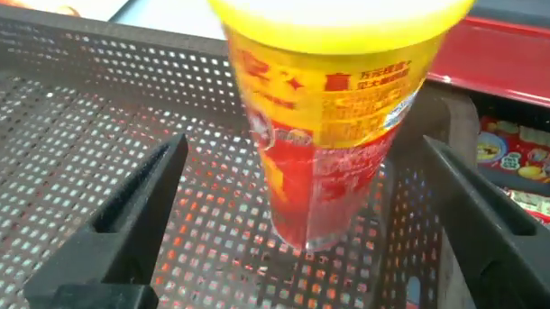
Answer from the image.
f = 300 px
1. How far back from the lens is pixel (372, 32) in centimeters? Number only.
5.3
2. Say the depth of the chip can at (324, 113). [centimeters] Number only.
7.5
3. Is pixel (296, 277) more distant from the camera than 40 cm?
no
